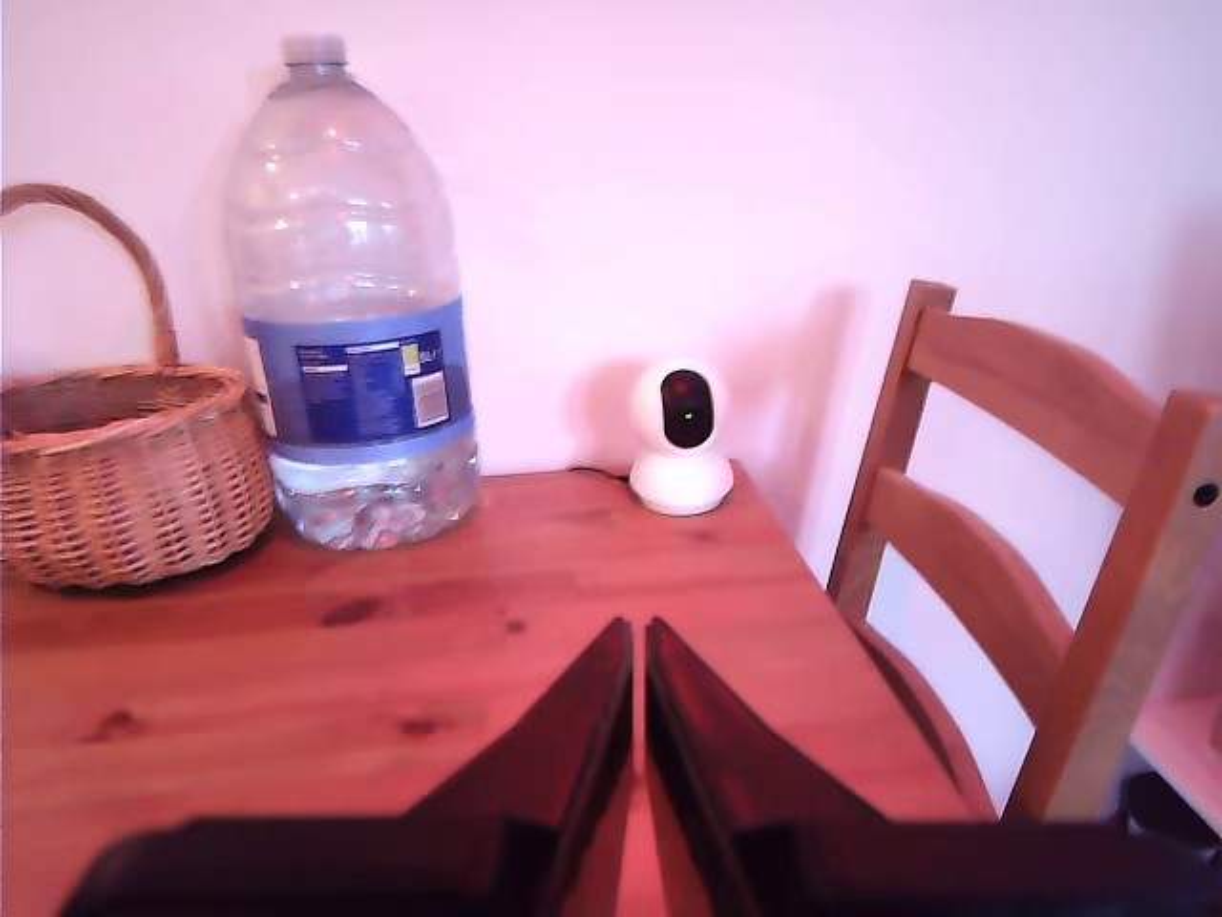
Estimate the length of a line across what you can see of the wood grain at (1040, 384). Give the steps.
Real size ≈ 6.3 cm
Edge pixels: (1013, 427), (1068, 342)
Size in the image = √((1068 - 1013)² + (427 - 342)²) = 101 px
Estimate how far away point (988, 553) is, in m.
0.563
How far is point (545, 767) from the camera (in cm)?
8.7
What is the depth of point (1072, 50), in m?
0.693
